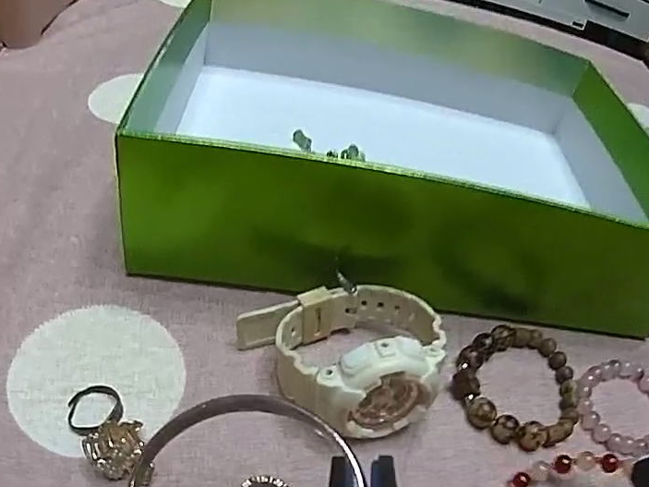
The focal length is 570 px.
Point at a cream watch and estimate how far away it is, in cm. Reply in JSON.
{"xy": [381, 385], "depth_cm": 19.2}
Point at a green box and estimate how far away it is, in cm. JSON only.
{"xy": [540, 206], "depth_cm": 21.3}
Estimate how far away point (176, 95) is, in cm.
28.2
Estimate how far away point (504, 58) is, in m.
0.361
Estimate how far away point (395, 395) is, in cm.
19.9
